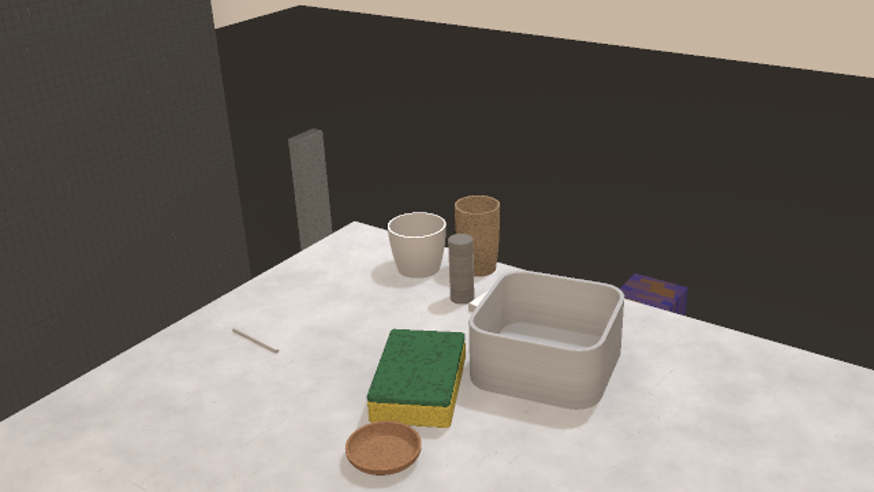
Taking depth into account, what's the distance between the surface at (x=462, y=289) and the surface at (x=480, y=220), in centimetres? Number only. 8
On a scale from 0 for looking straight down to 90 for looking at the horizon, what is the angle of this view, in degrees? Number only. 63
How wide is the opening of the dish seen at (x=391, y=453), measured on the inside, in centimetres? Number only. 6
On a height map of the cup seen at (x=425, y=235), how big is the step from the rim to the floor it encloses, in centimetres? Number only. 5
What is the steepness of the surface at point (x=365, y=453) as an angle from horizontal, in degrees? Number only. 1
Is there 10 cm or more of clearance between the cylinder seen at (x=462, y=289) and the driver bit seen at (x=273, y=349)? yes
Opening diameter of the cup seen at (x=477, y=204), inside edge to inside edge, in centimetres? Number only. 4
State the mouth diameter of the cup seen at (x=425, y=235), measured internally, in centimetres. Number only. 6
